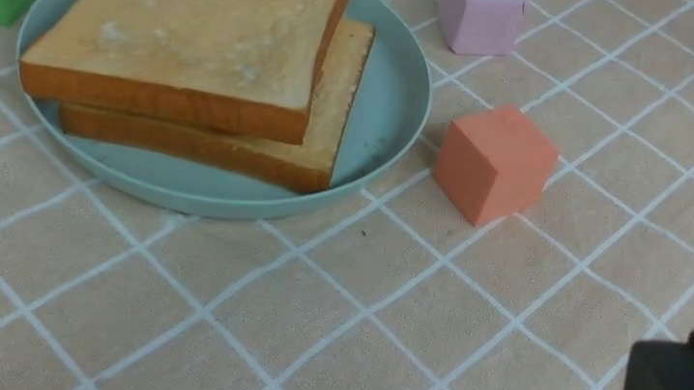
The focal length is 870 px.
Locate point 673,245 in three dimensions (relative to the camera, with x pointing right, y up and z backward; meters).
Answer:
(0.152, -0.024, -0.408)

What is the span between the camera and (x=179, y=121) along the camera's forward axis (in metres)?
0.369

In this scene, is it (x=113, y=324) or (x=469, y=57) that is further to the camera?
(x=469, y=57)

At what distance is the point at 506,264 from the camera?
379 millimetres

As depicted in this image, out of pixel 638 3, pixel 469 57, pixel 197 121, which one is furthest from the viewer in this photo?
pixel 638 3

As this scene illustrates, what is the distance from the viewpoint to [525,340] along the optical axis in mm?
350

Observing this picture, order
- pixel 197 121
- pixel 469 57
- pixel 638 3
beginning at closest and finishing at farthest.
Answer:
pixel 197 121 → pixel 469 57 → pixel 638 3

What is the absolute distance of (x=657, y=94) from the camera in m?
0.499

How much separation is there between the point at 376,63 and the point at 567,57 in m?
0.126

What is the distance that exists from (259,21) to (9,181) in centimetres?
12.7

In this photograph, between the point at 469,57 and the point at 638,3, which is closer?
the point at 469,57

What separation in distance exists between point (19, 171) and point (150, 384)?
0.116 metres

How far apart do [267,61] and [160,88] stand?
47 mm

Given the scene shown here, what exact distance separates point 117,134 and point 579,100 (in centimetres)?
25.1

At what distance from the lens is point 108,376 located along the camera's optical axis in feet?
0.996

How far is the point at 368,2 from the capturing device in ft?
1.532

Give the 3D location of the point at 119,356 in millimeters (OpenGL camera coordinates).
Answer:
(-80, -57, -310)

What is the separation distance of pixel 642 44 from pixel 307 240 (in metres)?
0.283

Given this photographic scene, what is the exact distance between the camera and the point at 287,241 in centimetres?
36.3

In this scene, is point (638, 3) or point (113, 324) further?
point (638, 3)

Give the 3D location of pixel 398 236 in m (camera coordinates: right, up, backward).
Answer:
(0.022, -0.018, -0.378)

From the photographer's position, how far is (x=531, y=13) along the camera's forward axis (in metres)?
0.537

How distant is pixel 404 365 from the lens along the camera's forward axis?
0.330 metres
